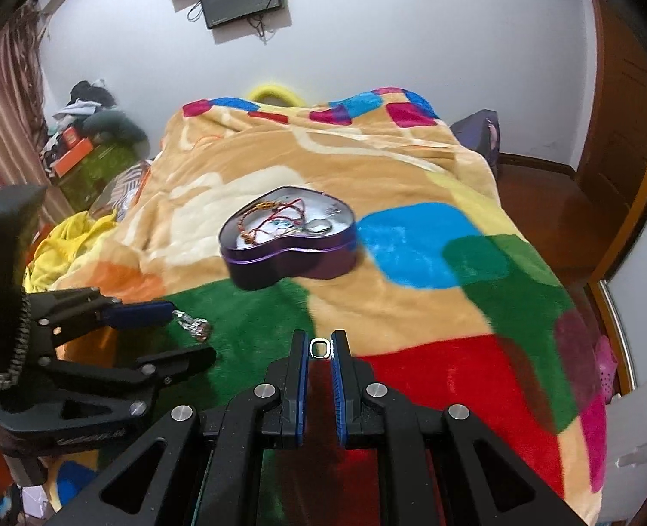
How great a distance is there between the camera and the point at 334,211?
8.15 inches

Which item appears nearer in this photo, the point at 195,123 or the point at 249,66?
the point at 195,123

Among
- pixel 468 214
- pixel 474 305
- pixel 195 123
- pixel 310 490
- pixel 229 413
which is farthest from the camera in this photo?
pixel 195 123

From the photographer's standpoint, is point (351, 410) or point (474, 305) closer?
point (351, 410)

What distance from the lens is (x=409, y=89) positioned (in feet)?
3.693

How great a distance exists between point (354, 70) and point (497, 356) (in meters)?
1.407

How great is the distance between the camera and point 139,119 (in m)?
1.237

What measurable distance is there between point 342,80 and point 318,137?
3.575 feet

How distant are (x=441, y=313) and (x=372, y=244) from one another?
0.082m

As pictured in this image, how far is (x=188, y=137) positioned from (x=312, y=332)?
0.631 metres

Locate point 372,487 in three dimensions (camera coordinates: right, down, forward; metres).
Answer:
(0.024, 0.101, 0.087)

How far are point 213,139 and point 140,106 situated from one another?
4.328ft

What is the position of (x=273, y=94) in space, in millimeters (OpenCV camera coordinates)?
(-255, -890, 1179)

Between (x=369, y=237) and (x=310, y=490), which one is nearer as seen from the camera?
(x=310, y=490)

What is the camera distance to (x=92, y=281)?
0.601 feet

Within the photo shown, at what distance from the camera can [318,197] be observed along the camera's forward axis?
22.1 centimetres

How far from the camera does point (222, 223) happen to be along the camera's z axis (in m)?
0.265

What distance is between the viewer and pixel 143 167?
87.6 cm

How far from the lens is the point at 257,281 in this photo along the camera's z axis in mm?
181

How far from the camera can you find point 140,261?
0.734 ft

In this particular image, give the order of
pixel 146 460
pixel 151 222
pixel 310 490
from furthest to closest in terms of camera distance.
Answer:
pixel 151 222
pixel 310 490
pixel 146 460

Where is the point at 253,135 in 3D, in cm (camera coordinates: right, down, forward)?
(-10.4, -19.3, 35.8)

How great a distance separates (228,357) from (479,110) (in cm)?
164.6
